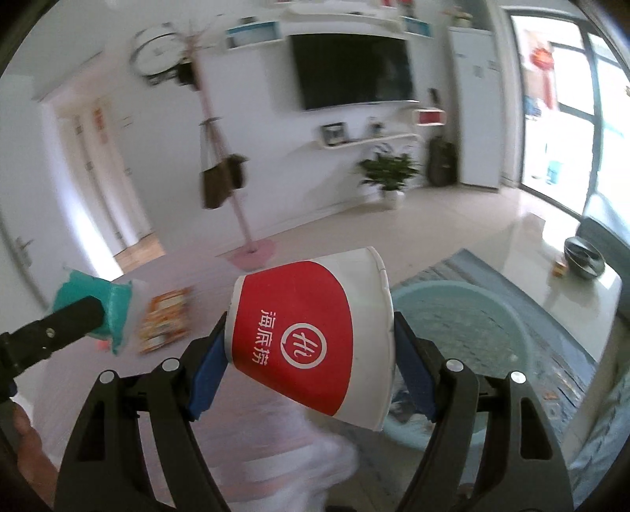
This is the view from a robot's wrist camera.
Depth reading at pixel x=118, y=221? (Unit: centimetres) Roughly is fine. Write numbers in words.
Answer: Two hundred thirty-four centimetres
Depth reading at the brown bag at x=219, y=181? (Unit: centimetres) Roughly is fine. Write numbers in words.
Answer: One hundred thirty-two centimetres
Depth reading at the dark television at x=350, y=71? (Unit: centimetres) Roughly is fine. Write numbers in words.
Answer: One hundred forty centimetres
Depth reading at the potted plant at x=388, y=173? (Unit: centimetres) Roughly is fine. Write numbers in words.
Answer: One hundred seventy-three centimetres
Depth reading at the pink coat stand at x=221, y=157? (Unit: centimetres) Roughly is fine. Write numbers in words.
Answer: One hundred twenty-nine centimetres
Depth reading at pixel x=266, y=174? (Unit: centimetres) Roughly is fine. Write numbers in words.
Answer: One hundred sixty-eight centimetres
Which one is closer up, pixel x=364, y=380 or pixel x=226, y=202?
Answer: Pixel x=364, y=380
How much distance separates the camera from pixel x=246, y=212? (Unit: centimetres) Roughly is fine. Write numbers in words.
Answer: One hundred seventy-seven centimetres
